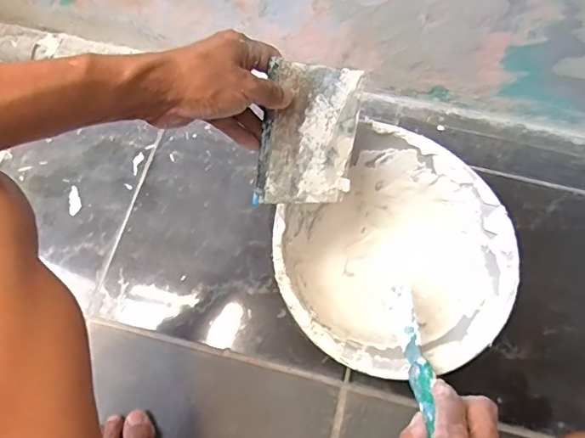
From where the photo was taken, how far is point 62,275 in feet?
1.872

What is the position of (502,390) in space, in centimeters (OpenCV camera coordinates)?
(23.1, 19.0, 53.5)

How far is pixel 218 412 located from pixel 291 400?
3.08 inches

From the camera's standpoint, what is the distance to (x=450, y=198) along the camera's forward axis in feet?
1.675

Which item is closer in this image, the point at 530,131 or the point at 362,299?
the point at 362,299

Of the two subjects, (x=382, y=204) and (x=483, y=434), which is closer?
(x=483, y=434)

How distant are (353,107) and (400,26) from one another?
188mm

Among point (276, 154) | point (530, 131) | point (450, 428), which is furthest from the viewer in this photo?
point (530, 131)

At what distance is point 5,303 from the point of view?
9.27 inches

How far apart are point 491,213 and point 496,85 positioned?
21.3 centimetres

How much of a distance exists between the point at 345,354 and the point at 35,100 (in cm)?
30.9

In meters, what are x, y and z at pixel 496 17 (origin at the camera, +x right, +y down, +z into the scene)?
(0.213, -0.211, 0.508)

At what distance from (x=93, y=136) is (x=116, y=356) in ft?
0.944

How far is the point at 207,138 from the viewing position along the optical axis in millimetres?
640

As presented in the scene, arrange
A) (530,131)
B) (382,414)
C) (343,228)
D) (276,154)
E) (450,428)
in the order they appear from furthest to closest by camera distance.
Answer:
(530,131)
(343,228)
(382,414)
(276,154)
(450,428)

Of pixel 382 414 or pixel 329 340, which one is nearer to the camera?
pixel 329 340

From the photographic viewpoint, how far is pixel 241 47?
34.5 cm

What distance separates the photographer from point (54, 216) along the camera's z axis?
0.598 metres

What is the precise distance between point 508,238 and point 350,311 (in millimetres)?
181

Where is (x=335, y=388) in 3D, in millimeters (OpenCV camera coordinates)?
(47, 185, 528)

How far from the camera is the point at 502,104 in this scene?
2.066 feet

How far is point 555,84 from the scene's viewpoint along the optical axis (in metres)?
0.578

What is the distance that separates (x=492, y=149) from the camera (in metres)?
0.638
